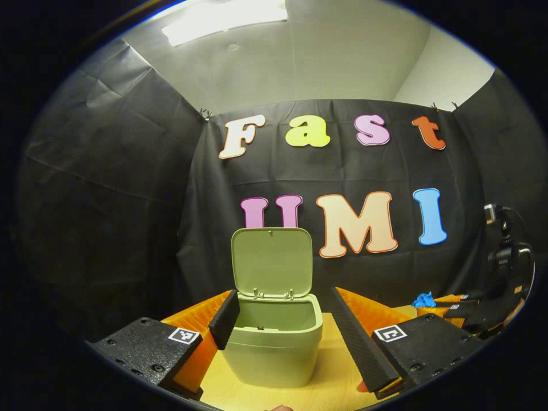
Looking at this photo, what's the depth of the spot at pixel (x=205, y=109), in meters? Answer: Roughly 0.991 m from the viewpoint.
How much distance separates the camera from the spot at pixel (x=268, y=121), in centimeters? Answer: It's roughly 91.9 cm from the lens.
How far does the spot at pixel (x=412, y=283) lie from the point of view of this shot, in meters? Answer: Its depth is about 0.576 m.
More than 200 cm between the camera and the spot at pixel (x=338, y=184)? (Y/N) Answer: N
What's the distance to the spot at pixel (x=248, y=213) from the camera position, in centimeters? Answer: Its depth is about 84.4 cm.
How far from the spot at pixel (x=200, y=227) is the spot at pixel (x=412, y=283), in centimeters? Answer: It comes to 111.2 cm.
